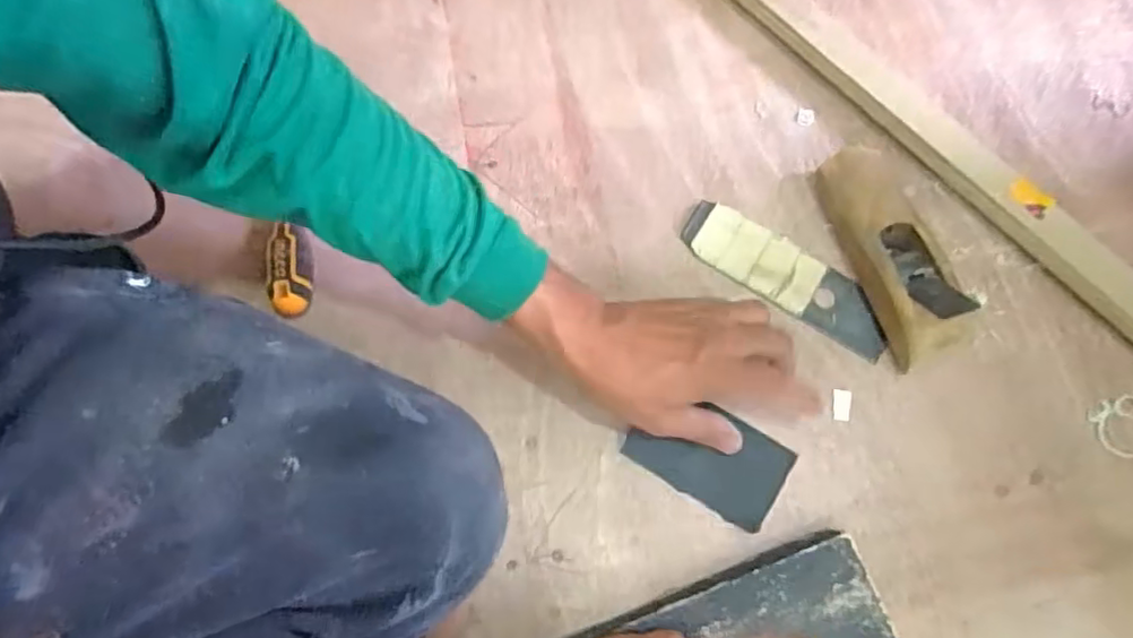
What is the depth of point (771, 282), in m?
0.522
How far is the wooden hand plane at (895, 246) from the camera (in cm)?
50.2
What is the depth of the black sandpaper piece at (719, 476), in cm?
49.0
